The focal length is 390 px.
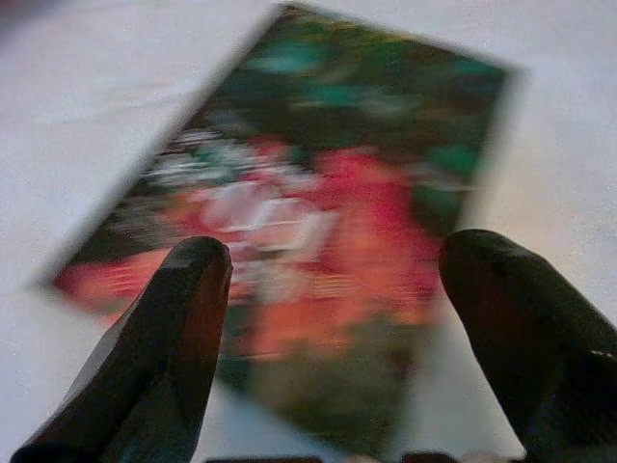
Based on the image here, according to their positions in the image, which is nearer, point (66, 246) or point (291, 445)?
point (291, 445)

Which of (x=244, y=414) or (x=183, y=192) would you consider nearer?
(x=244, y=414)

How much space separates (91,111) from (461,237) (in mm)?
223

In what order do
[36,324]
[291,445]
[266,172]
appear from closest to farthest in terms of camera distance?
1. [291,445]
2. [36,324]
3. [266,172]

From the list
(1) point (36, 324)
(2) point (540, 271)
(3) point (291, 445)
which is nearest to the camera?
(2) point (540, 271)

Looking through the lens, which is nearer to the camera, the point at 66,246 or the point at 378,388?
the point at 378,388

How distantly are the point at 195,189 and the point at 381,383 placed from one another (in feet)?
0.389

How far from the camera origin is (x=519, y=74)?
0.242 m

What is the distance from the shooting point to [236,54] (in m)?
0.253

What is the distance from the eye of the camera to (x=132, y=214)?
0.592 feet

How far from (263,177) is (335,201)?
38mm

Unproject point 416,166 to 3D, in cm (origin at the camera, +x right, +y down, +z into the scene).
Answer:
(5.2, -3.0, 19.0)

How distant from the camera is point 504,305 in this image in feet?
0.248

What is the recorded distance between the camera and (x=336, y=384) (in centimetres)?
13.4

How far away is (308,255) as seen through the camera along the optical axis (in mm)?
163

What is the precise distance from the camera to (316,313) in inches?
5.82

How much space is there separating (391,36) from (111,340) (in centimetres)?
25.9

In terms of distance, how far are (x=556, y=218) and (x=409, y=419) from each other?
119mm

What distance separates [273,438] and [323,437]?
1.6 cm

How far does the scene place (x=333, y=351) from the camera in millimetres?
140

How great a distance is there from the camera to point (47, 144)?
0.701ft

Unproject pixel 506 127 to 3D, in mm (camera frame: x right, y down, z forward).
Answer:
(108, -55, 215)

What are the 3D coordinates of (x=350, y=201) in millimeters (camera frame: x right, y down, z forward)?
(19, -12, 177)
